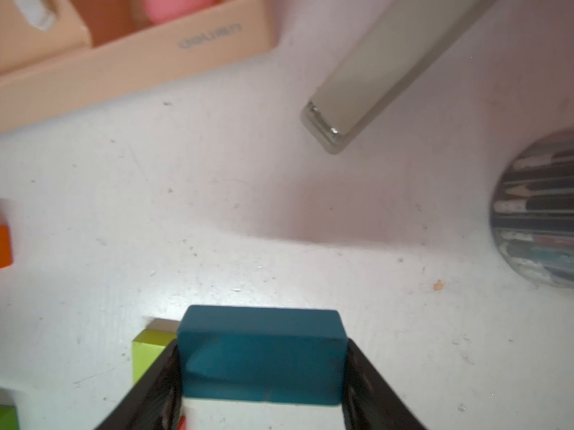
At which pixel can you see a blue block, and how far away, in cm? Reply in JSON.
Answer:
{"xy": [260, 357], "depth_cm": 8.3}

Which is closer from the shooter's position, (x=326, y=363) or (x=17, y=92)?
(x=326, y=363)

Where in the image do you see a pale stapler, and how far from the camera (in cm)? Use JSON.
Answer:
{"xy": [380, 74], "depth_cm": 10.9}

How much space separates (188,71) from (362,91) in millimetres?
99

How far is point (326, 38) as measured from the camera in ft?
0.457

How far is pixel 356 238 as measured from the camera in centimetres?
15.4

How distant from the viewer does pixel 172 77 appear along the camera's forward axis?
0.140m

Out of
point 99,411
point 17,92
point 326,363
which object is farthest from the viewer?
point 99,411

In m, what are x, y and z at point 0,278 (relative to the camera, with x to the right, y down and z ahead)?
(-0.221, 0.046, 0.167)

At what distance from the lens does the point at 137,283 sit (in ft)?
0.533

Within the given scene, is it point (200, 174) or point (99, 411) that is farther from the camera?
point (99, 411)

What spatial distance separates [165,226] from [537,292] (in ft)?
0.754

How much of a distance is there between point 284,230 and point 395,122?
0.288ft

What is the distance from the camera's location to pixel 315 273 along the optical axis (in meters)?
0.157

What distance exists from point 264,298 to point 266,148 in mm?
92

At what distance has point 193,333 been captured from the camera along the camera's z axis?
80 mm

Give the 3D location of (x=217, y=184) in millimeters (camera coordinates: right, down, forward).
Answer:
(-45, -19, 152)

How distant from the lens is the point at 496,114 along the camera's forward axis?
141 mm

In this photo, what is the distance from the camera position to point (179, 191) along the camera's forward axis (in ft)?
0.504
